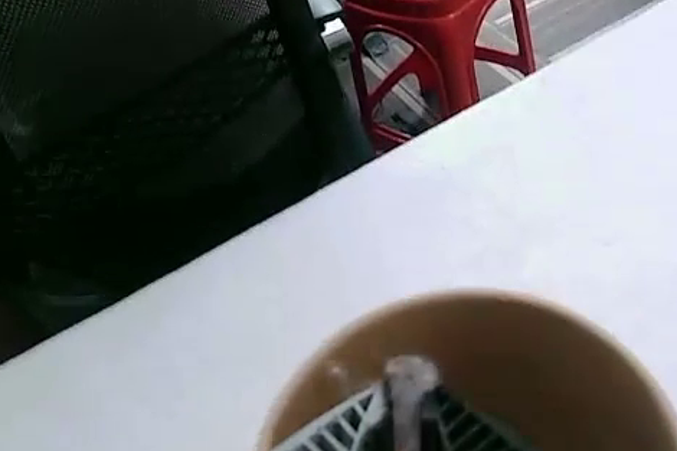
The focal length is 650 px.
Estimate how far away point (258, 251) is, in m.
0.392
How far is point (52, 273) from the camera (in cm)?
70.3
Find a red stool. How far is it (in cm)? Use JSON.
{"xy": [438, 25], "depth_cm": 107.8}
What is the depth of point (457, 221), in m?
0.380
